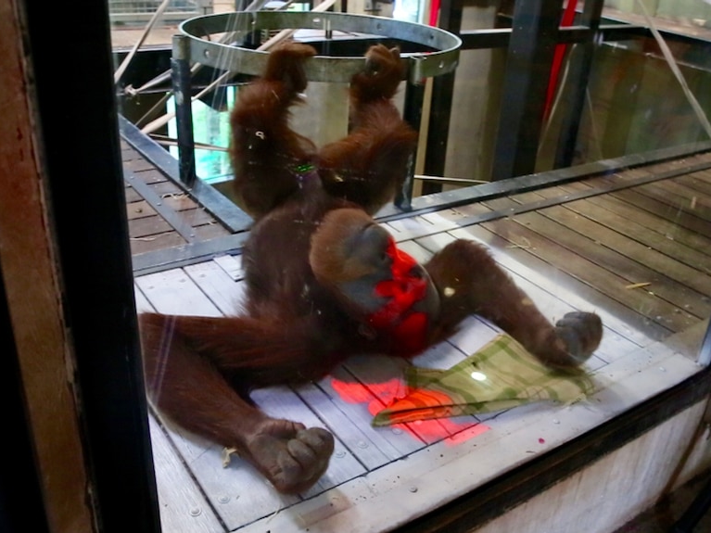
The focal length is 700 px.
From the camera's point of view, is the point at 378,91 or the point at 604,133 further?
the point at 604,133

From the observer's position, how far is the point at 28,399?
0.49 metres

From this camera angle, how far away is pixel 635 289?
55.2 inches

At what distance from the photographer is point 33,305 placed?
1.53 feet

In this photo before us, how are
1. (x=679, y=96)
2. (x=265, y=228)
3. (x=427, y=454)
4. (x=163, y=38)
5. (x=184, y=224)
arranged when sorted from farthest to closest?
(x=679, y=96) → (x=184, y=224) → (x=265, y=228) → (x=427, y=454) → (x=163, y=38)

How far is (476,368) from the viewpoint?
3.65 feet

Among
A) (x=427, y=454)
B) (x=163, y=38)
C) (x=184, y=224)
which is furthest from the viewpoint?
(x=184, y=224)

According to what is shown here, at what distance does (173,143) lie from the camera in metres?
0.95

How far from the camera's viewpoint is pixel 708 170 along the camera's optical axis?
4.95ft

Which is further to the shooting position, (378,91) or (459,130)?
(459,130)

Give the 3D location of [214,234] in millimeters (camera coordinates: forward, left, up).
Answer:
(1277, 255, 57)

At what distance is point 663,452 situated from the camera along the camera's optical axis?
3.90 feet

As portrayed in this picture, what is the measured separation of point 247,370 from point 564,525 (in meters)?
0.53

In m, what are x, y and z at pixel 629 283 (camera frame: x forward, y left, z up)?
(1.43, -0.56, -0.03)

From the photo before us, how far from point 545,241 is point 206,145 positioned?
80cm

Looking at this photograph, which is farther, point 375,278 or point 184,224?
point 184,224

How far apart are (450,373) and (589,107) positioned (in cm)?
107

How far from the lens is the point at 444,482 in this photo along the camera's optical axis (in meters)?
0.87

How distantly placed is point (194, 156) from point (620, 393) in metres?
0.76

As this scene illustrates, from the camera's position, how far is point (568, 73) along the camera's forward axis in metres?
1.98

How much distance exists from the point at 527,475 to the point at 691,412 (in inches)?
17.0

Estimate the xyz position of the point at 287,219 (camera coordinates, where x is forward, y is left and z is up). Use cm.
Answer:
(106, 10, 7)

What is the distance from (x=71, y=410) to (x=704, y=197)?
52.4 inches
